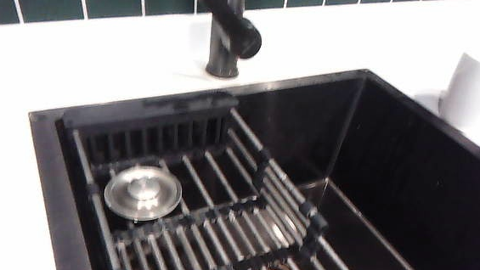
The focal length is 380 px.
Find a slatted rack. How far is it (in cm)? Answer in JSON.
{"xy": [201, 250], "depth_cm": 40.5}
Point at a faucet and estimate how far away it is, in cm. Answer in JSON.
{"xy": [235, 37], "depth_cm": 46.3}
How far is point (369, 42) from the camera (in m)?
0.718
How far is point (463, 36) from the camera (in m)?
0.788
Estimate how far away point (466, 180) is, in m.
0.487
